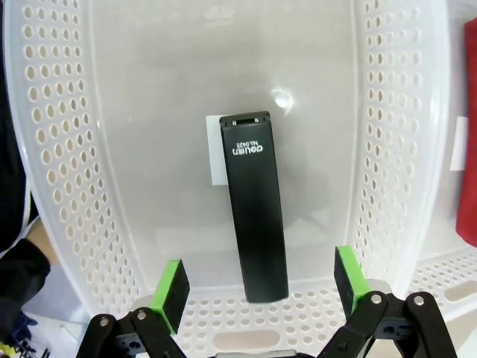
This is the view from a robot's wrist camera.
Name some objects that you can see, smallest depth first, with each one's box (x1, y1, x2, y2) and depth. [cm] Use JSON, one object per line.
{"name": "white plastic basket", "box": [4, 0, 449, 357], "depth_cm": 16.6}
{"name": "red cloth", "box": [456, 19, 477, 247], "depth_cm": 18.8}
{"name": "white plastic basket", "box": [410, 248, 477, 321], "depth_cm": 20.4}

